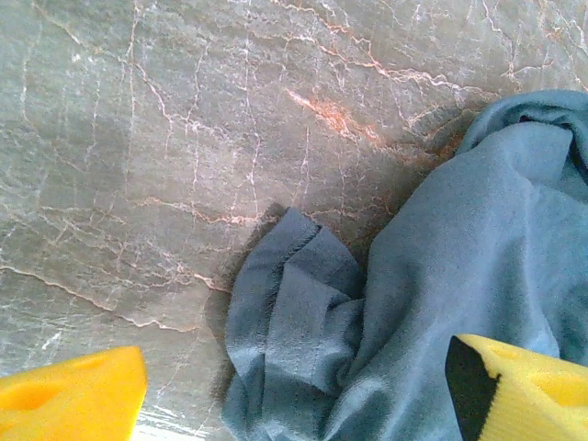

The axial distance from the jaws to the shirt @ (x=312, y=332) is 3 centimetres.
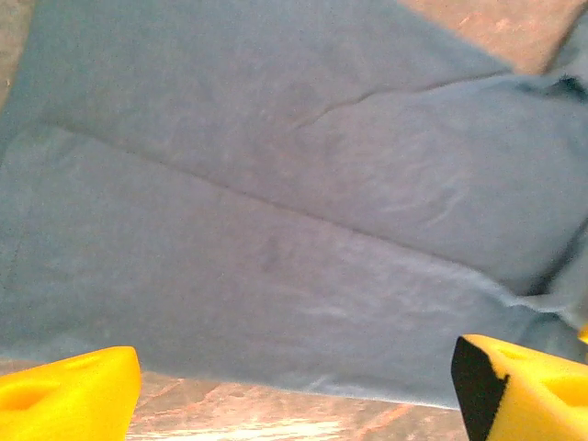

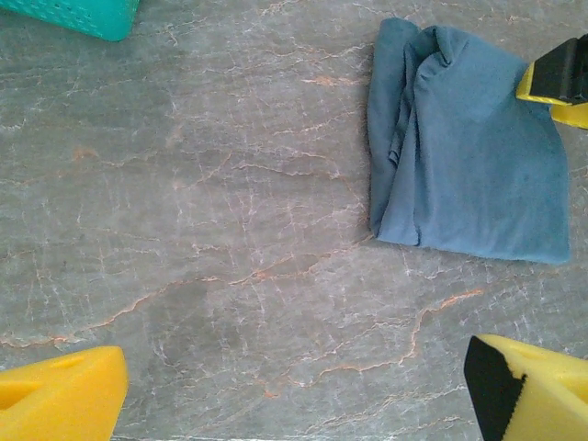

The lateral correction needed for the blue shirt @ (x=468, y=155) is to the right.
